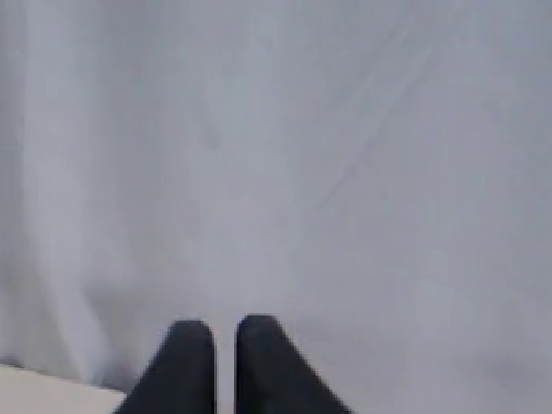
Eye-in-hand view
Please report the distance between the lens and the white curtain located at (323,84). Use a full sentence.
=> In camera coordinates, the white curtain located at (323,84) has a depth of 657 millimeters.
Report the depth value at point (489,307). Use a full sentence.
=> The distance between the lens and point (489,307) is 713 millimeters.
Point (280,292) is less than 300 millimeters from camera, true? Reply YES or NO.
=> NO
Depth estimate for point (96,167), please. Use a full sentence.
=> From the lens, point (96,167) is about 730 millimeters away.
Compute the depth of point (191,384) in camera coordinates. Use a full sentence.
=> Seen from the camera, point (191,384) lies at a depth of 93 millimeters.
How far back from the lens is point (263,166)? Use a full sentence.
=> Point (263,166) appears at a camera distance of 698 millimeters.
Can you tell how far point (260,216) is from the camera? Use a full sentence.
=> The distance between the lens and point (260,216) is 720 millimeters.
